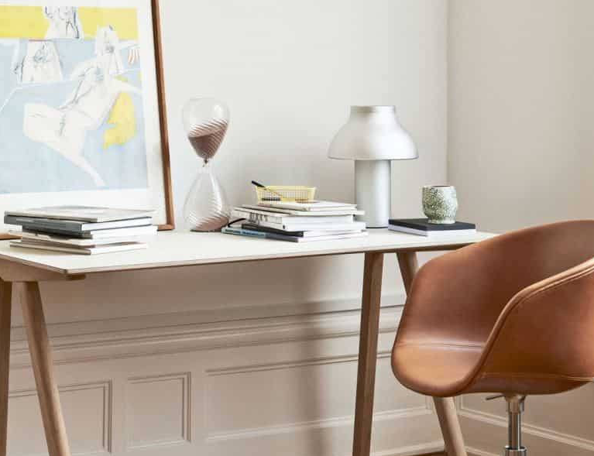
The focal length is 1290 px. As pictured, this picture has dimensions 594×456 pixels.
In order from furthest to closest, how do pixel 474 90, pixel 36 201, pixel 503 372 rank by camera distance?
1. pixel 474 90
2. pixel 36 201
3. pixel 503 372

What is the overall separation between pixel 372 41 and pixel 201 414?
1.33 metres

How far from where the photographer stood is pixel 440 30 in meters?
4.39

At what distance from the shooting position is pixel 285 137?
4094 millimetres

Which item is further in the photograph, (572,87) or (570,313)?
(572,87)

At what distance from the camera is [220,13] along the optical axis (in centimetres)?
395

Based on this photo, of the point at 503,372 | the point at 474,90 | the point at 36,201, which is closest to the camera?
the point at 503,372

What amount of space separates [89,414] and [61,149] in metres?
0.78

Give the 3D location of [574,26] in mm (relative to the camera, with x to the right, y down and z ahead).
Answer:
(830, -604, 3938)

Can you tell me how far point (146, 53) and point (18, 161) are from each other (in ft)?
1.69

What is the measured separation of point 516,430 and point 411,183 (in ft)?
4.41

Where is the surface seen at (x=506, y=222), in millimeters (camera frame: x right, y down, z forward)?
(676, -17, 4219)

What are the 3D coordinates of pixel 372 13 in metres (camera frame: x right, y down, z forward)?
(0.25, -0.70, 4.24)

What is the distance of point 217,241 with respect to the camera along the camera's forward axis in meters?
3.47

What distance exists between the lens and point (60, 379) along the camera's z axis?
12.1 ft

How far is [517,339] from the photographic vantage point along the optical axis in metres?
2.98

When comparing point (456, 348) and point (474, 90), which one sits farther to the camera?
point (474, 90)

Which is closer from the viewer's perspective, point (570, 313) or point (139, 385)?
point (570, 313)

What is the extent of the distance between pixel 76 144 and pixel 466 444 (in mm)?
1721

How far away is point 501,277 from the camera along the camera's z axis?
11.5ft

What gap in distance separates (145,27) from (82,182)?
19.8 inches

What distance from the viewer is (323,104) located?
13.6 feet

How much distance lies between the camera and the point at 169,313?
12.7ft
